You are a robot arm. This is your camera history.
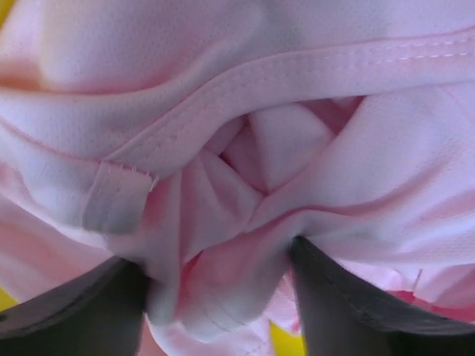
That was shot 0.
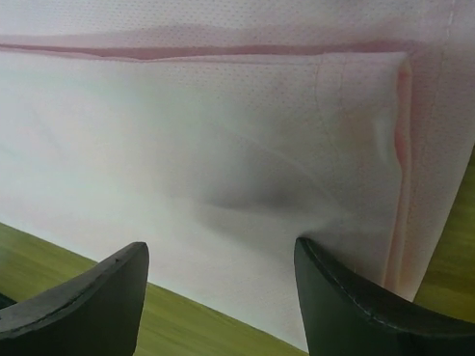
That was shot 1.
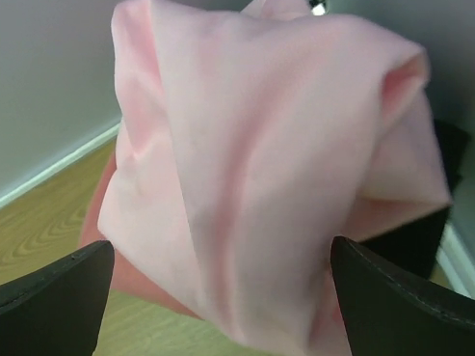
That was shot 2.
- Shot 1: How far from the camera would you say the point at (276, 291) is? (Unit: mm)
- Around 169 mm.
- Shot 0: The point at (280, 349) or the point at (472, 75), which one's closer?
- The point at (472, 75).
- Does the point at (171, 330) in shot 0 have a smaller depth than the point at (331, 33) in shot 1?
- Nope.
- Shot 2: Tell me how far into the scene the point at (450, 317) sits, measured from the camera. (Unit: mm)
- Around 72 mm.
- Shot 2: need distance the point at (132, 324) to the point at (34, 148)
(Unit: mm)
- Around 223 mm.
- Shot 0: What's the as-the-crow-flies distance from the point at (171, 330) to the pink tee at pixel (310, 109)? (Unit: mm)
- Around 90 mm.
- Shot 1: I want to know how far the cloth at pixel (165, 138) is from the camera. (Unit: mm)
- Around 144 mm.
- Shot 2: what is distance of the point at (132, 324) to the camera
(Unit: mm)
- Around 403 mm.
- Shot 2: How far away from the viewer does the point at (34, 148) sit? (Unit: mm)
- Around 422 mm.
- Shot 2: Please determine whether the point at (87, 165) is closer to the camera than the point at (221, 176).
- Nope.
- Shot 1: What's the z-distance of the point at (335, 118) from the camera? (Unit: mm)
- Around 108 mm.
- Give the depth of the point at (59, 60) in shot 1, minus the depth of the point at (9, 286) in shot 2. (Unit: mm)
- 48 mm.
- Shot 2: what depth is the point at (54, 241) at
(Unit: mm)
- Around 453 mm.
